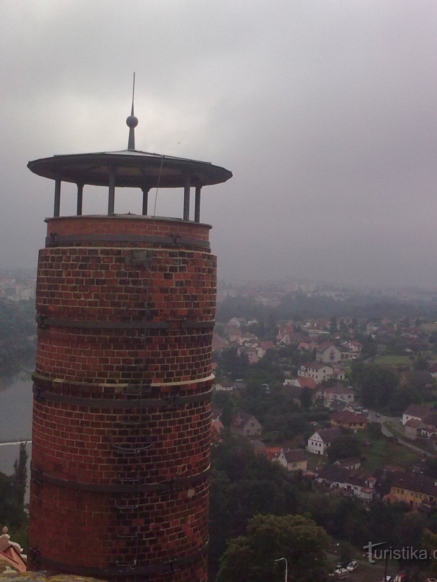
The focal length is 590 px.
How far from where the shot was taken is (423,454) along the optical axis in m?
50.6

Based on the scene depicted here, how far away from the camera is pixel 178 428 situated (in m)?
4.51

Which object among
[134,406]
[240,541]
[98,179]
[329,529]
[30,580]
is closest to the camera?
[30,580]

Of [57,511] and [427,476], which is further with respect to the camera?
[427,476]

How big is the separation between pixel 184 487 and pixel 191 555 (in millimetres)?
540

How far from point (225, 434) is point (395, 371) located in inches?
1482

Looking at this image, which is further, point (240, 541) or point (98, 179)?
point (240, 541)

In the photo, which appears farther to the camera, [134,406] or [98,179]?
[98,179]

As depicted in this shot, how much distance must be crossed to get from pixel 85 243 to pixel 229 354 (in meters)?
75.2

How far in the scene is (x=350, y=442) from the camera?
160 ft

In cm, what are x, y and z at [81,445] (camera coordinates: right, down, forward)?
(-100, 113, 434)

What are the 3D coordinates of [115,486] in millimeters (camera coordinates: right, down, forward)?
(-737, 1402, 4261)

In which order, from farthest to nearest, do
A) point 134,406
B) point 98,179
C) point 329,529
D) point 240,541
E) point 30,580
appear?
point 329,529 > point 240,541 > point 98,179 > point 134,406 > point 30,580

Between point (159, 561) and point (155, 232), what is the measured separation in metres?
2.44

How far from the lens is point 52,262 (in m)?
4.55

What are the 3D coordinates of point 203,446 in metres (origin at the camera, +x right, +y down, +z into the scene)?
(-0.12, 1.25, 4.75)

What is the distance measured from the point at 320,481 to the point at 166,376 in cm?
4183

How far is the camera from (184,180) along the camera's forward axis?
4.92 metres

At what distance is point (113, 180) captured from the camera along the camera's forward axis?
462 centimetres

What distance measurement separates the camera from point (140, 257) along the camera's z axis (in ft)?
14.3

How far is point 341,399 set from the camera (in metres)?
68.9

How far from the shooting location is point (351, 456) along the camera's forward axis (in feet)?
158

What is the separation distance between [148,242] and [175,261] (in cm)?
25
